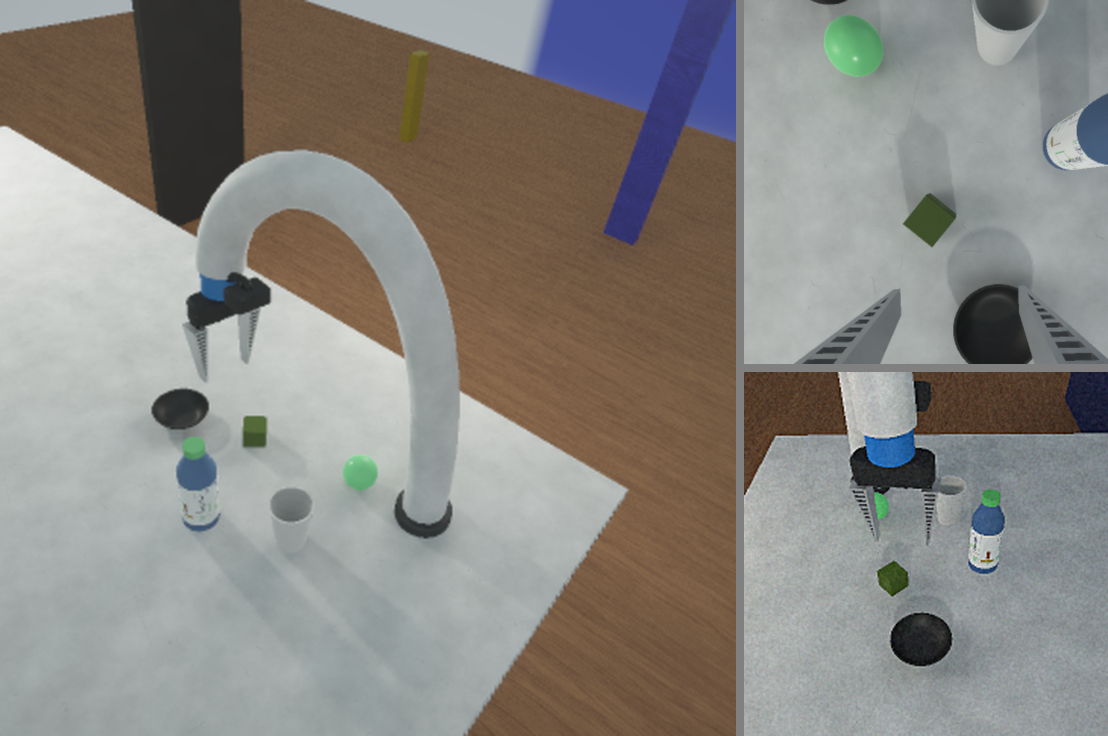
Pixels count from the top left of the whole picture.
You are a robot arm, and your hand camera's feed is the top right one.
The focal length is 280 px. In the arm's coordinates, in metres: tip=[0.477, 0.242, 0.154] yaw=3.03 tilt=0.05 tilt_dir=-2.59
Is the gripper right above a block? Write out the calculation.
Block: pixel (930, 219)
Where the gripper would land: (960, 245)
Gap right in the picture ≈ -0.029 m
Gap up in the picture ≈ 0.035 m
Picture right, in the arm's axes = (cos(yaw), sin(yaw)) = (cos(3.03), sin(3.03)) = (-0.994, 0.111)
Picture up, in the arm's axes = (-sin(yaw), cos(yaw)) = (-0.111, -0.994)
Move = gap right × picture right + gap up × picture up = -0.029 × (-0.994, 0.111) + 0.035 × (-0.111, -0.994) = (0.025, -0.038) m
Goal = tip + move = (0.477, 0.242) + (0.025, -0.038) = (0.502, 0.204) m
Length of the move = √(0.025² + (-0.038)²) = 0.045 m
Lined up (within 0.02 m)? 0.045 ≥ 0.02, so no
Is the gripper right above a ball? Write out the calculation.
Ball: pixel (853, 46)
Where the gripper would land: (960, 245)
Gap right in the picture ≈ -0.094 m
Gap up in the picture ≈ 0.204 m
Picture right, in the arm's axes = (cos(yaw), sin(yaw)) = (cos(3.03), sin(3.03)) = (-0.994, 0.111)
Picture up, in the arm's axes = (-sin(yaw), cos(yaw)) = (-0.111, -0.994)
Move = gap right × picture right + gap up × picture up = -0.094 × (-0.994, 0.111) + 0.204 × (-0.111, -0.994) = (0.071, -0.213) m
Goal = tip + move = (0.477, 0.242) + (0.071, -0.213) = (0.548, 0.029) m
Length of the move = √(0.071² + (-0.213)²) = 0.225 m
Lined up (within 0.02 m)? 0.225 ≥ 0.02, so no
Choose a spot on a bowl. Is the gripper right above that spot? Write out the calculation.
Bowl: pixel (992, 328)
Where the gripper would land: (960, 245)
Gap right in the picture ≈ 0.033 m
Gap up in the picture ≈ -0.094 m
Picture right, in the arm's axes = (cos(yaw), sin(yaw)) = (cos(3.03), sin(3.03)) = (-0.994, 0.111)
Picture up, in the arm's axes = (-sin(yaw), cos(yaw)) = (-0.111, -0.994)
Move = gap right × picture right + gap up × picture up = 0.033 × (-0.994, 0.111) + (-0.094) × (-0.111, -0.994) = (-0.022, 0.097) m
Goal = tip + move = (0.477, 0.242) + (-0.022, 0.097) = (0.455, 0.339) m
Length of the move = √((-0.022)² + 0.097²) = 0.099 m
Lined up (within 0.02 m)? 0.099 ≥ 0.02, so no
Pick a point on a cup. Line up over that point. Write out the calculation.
Cup: pixel (1005, 18)
Where the gripper would land: (960, 245)
Gap right in the picture ≈ 0.057 m
Gap up in the picture ≈ 0.248 m
Picture right, in the arm's axes = (cos(yaw), sin(yaw)) = (cos(3.03), sin(3.03)) = (-0.994, 0.111)
Picture up, in the arm's axes = (-sin(yaw), cos(yaw)) = (-0.111, -0.994)
Move = gap right × picture right + gap up × picture up = 0.057 × (-0.994, 0.111) + 0.248 × (-0.111, -0.994) = (-0.084, -0.240) m
Goal = tip + move = (0.477, 0.242) + (-0.084, -0.240) = (0.393, 0.002) m
Length of the move = √((-0.084)² + (-0.240)²) = 0.254 m
Lined up before the move (within 0.02 m)? 0.254 ≥ 0.02, so no
